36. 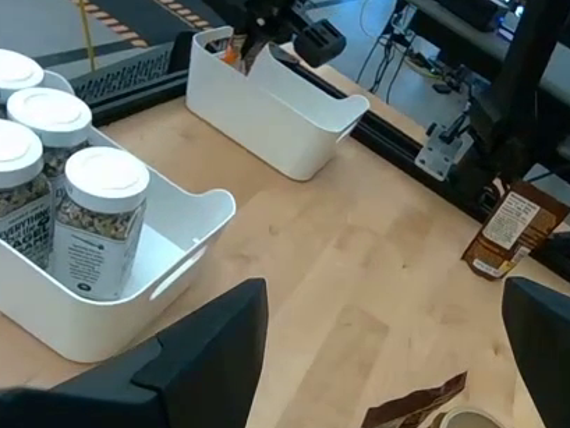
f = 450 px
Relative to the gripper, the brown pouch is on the right.
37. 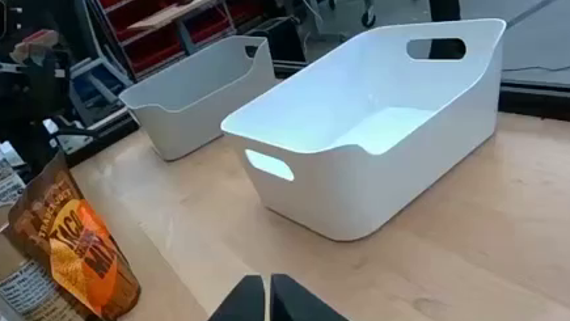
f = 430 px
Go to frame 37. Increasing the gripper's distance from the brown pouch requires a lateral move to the right.
